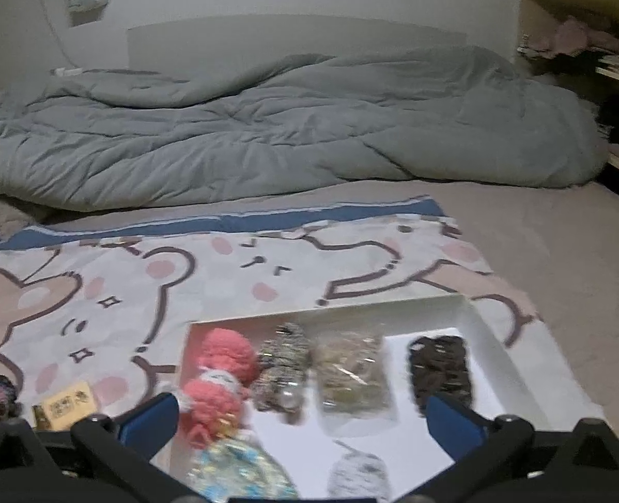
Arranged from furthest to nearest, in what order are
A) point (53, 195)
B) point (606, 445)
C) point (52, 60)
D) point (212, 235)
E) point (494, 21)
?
point (494, 21) → point (52, 60) → point (53, 195) → point (212, 235) → point (606, 445)

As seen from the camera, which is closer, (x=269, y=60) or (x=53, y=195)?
(x=53, y=195)

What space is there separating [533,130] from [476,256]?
594 millimetres

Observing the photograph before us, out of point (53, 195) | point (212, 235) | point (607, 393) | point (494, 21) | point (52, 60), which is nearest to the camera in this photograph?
point (607, 393)

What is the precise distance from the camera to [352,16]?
44.41 inches

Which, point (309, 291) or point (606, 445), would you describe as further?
point (309, 291)

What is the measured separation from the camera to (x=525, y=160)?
0.859m

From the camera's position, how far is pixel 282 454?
0.991 feet

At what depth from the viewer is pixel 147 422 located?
0.096m

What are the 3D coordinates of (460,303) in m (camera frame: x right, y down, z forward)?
(0.179, 0.058, 0.426)

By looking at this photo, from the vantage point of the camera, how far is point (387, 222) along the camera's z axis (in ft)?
2.097

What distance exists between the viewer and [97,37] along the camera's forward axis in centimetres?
101.3

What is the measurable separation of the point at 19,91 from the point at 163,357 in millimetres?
983

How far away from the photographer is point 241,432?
0.992ft

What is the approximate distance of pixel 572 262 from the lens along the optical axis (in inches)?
23.16

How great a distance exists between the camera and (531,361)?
36.6 centimetres

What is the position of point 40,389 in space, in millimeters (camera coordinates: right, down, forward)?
(-317, 149, 345)

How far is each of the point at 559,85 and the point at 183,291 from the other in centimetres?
135.7

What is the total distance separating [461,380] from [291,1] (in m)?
1.233

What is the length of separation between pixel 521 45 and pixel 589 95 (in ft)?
1.126

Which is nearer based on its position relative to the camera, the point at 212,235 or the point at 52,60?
the point at 212,235

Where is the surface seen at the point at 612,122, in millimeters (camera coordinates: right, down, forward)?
(1018, -481, 947)

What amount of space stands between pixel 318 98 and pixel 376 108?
0.547 feet
